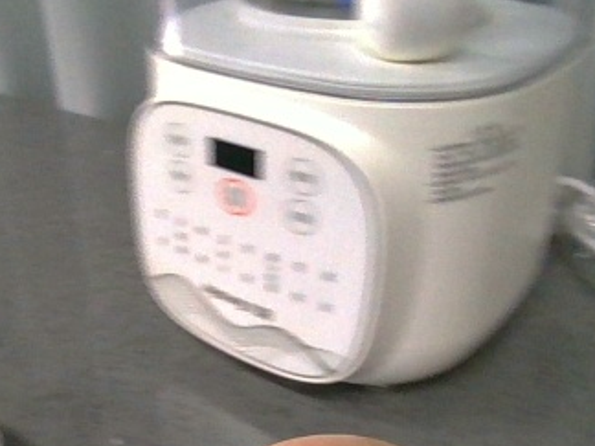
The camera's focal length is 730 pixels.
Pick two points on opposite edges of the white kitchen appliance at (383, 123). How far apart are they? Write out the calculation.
True size ≈ 20.4 cm
Edge pixels: (145, 103), (565, 140)
Size in the image = √((565 - 145)² + (140 - 103)²) = 422 px
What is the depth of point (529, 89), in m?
0.291
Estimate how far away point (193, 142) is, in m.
0.364
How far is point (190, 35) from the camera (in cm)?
35.4
